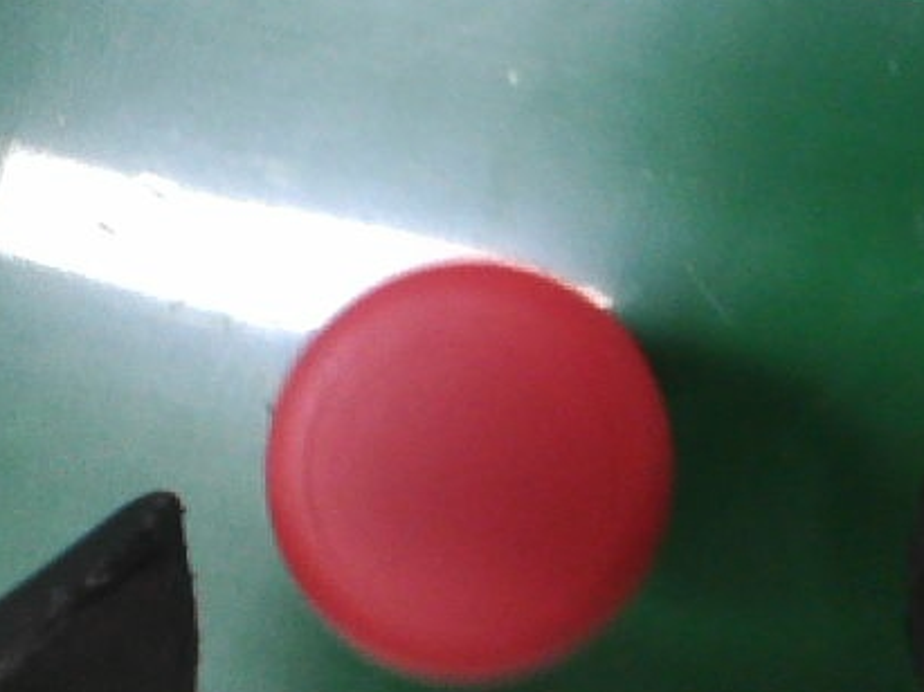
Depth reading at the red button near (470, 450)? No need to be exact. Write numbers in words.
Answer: One hundred eleven millimetres.
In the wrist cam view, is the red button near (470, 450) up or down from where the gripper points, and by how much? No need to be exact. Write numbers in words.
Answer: Fifteen millimetres up.
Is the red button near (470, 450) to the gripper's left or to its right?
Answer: Left.
